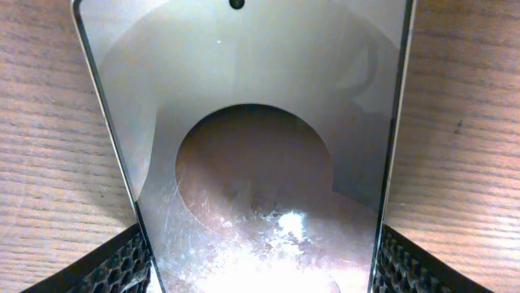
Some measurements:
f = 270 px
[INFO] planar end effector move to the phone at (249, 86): 0 centimetres to the left, then 6 centimetres up
